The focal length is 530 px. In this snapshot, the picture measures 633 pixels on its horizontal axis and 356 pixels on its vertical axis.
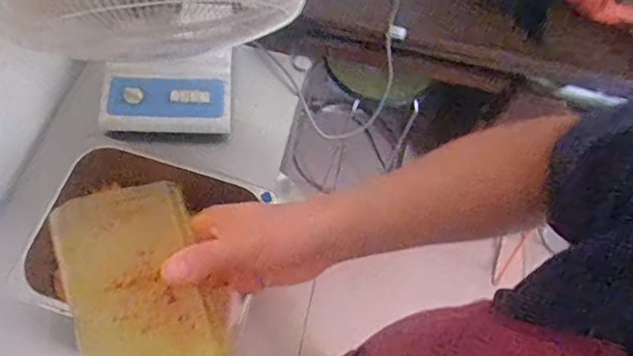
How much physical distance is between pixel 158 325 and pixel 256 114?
2.813ft

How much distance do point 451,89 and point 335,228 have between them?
36.46 inches

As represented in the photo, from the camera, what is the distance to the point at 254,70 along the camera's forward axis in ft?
3.600

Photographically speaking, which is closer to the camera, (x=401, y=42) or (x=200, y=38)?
(x=200, y=38)

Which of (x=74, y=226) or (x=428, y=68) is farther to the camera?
(x=428, y=68)

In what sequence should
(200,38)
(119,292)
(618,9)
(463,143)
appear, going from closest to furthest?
(119,292) < (463,143) < (200,38) < (618,9)

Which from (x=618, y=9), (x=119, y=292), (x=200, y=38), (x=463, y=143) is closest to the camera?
(x=119, y=292)

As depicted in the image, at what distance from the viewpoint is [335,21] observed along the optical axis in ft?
3.655

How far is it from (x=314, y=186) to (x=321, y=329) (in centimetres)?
45.6

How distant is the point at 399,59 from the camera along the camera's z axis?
1175mm

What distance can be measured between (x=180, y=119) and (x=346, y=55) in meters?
0.448

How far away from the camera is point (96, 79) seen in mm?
931

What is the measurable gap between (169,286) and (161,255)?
0.023 meters

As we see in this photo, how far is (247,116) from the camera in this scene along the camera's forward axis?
3.810 feet

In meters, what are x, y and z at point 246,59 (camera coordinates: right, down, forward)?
(-0.146, -0.247, 1.084)

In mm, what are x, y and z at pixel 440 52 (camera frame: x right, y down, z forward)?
(251, -260, 1129)

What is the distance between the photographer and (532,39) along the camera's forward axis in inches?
45.95

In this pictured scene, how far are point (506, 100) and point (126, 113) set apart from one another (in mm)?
821

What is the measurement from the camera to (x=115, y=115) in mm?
915

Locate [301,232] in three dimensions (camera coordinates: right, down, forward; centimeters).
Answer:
(-1.2, 3.9, 39.1)

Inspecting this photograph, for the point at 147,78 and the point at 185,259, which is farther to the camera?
the point at 147,78

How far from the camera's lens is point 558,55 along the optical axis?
3.872 feet

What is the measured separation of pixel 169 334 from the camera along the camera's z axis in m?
0.332
